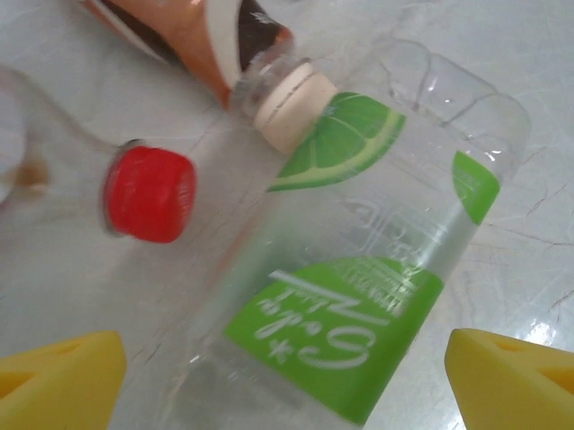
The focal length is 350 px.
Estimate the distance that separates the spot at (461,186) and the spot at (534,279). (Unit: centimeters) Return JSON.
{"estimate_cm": 8.5}

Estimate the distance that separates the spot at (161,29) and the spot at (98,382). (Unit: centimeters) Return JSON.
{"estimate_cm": 11.0}

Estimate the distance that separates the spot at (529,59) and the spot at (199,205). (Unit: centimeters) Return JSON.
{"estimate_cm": 16.2}

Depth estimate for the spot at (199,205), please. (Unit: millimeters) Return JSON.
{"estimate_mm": 145}

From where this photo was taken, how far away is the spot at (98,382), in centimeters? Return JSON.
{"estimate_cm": 8.0}

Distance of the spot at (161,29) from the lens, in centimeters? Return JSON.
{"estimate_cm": 12.0}

